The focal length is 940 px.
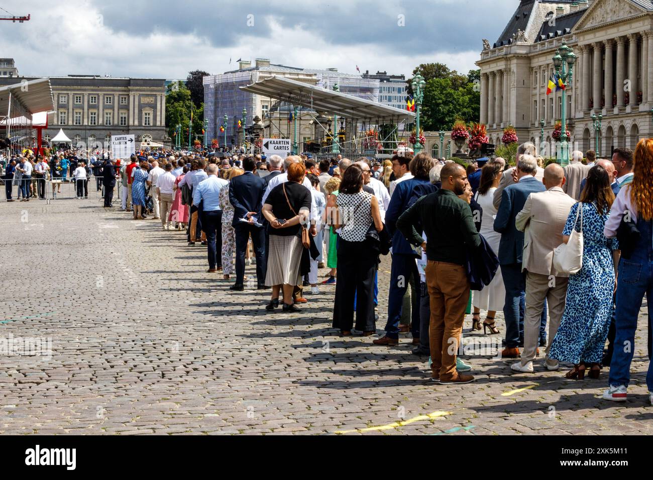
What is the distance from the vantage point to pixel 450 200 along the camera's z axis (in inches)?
337

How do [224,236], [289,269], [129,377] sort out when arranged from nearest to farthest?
[129,377] < [289,269] < [224,236]

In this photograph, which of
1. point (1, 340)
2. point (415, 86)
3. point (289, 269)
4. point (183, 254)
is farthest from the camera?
point (415, 86)

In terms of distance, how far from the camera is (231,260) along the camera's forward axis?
16.3 m

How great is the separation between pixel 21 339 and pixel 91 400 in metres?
3.13

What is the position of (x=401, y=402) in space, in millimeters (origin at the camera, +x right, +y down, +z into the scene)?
(633, 1371, 7953)

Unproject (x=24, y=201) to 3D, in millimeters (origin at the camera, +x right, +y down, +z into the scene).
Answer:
(-13219, -1703, 41250)

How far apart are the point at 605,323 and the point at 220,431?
3.91 metres

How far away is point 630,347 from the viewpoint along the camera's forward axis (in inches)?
310

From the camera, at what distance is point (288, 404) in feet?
25.5

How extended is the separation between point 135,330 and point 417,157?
3.92 meters

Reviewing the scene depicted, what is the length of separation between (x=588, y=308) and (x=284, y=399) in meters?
2.98

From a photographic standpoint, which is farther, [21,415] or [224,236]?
[224,236]

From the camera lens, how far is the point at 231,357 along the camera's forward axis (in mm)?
9789

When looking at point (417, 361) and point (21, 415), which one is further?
point (417, 361)

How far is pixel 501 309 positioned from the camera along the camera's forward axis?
36.1 ft

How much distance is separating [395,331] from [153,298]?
15.8ft

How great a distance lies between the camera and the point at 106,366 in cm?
924

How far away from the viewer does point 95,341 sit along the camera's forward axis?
10.5 meters

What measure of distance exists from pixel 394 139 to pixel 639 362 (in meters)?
37.4

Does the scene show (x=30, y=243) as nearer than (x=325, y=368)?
No

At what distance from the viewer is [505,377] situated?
9.00 metres

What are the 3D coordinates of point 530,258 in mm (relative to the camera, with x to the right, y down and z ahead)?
(1988, 179, 9203)
